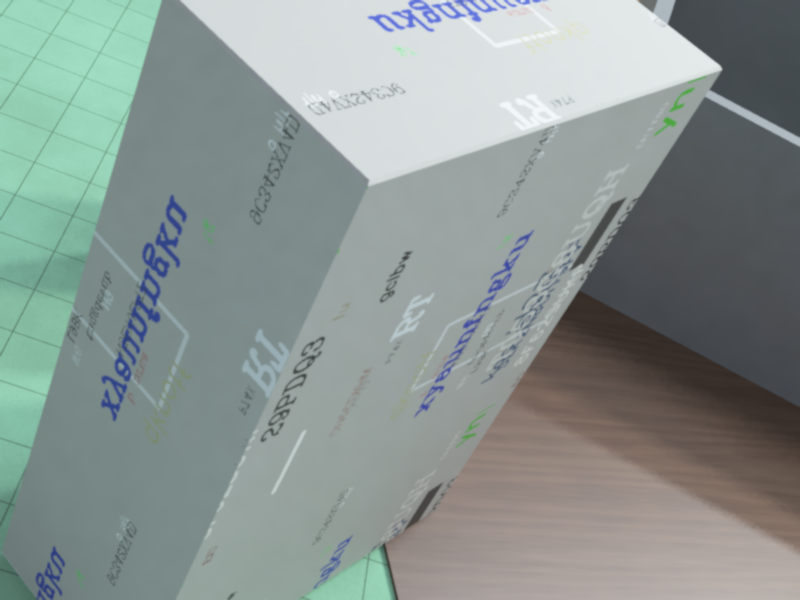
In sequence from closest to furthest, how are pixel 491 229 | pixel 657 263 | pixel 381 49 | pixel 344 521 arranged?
pixel 381 49
pixel 491 229
pixel 344 521
pixel 657 263

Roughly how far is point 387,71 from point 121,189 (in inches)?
2.74

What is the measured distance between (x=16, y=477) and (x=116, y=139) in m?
0.20

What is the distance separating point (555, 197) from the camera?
31.3 cm

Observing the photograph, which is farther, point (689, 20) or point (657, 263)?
point (689, 20)

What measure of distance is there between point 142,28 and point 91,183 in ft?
0.44

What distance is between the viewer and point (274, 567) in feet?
1.20

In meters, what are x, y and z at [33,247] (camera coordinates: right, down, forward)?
(-0.146, -0.021, 0.487)

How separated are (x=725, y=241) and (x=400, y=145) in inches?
13.94

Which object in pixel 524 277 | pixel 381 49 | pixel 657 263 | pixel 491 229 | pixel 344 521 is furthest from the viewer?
pixel 657 263

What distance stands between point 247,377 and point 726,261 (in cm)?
35.3

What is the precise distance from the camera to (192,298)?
0.28m

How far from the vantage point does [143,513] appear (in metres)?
0.32

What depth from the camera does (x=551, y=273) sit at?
1.169 feet

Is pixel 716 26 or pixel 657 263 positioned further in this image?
pixel 716 26

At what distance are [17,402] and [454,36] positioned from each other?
0.23 m

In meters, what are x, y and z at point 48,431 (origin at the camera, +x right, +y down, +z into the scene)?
(-0.098, 0.037, 0.341)

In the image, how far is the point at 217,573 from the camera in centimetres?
33.2

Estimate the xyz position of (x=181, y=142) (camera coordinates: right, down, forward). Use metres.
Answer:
(-0.048, -0.034, 0.266)

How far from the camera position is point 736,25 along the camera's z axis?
27.70 inches

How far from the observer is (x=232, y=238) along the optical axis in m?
0.26

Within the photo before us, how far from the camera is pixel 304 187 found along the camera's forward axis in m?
0.24

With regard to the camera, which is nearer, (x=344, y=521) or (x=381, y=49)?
(x=381, y=49)
